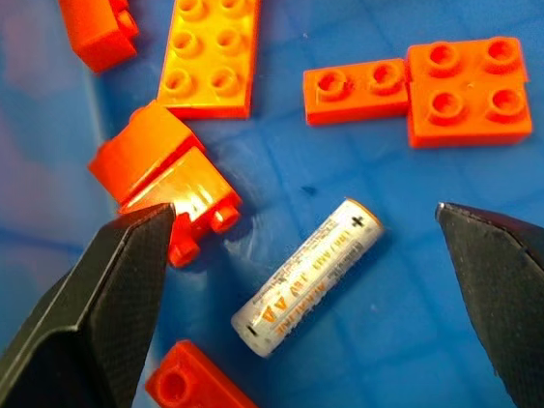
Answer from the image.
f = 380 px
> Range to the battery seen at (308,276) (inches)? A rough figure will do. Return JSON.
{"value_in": 4}
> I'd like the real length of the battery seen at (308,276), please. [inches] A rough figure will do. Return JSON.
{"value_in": 2}
